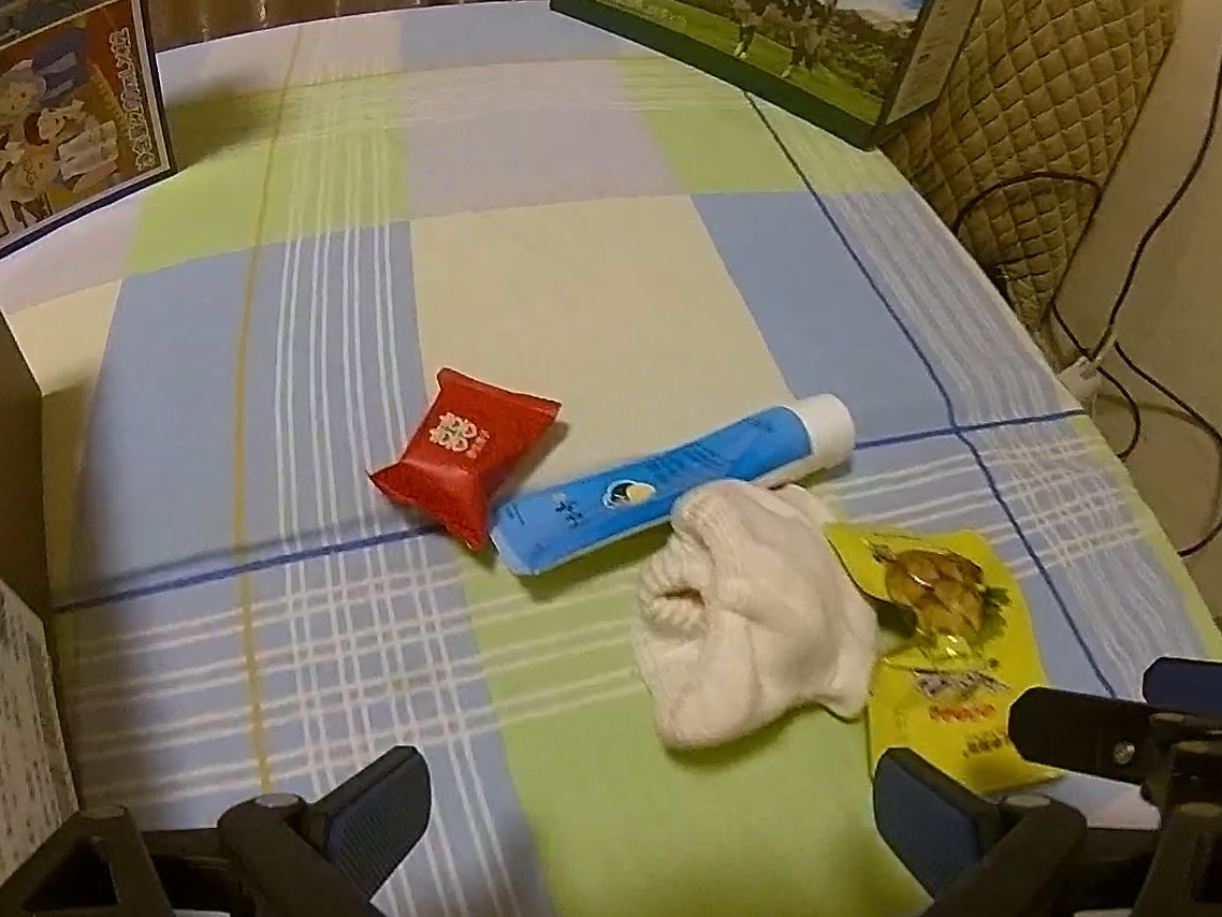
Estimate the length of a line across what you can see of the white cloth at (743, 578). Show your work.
True size ≈ 7.1 cm
Edge pixels: (725, 481), (771, 720)
Size in the image = √((771 − 725)² + (720 − 481)²) = 243 px
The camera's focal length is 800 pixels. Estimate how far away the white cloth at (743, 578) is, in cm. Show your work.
Distance = focal length × true size / size in the image = 800 × 7.1 / 243 = 23.4 cm
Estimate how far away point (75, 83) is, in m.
0.260
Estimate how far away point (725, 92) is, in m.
0.462
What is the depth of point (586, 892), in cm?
21.8
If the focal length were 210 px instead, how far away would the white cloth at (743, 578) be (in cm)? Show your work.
Distance = focal length × true size / size in the image = 210 × 7.1 / 243 = 6.1 cm
